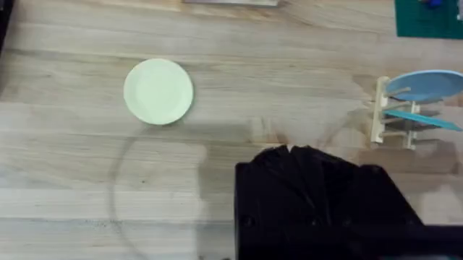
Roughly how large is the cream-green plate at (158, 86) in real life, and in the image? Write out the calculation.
Actual size: about 11.6 cm
Opposite edges: (124, 91), (192, 91)
Size in pixels = 192 - 124 = 68 px
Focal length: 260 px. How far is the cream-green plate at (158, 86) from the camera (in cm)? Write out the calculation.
Distance = focal length * actual size / size in pixels = 260 * 11.6 / 68 = 44.4 cm
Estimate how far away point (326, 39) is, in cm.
50.4
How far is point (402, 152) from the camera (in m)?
0.508
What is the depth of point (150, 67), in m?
0.456
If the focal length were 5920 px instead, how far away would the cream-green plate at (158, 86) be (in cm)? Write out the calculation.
Distance = focal length * actual size / size in pixels = 5920 * 11.6 / 68 = 1009.9 cm
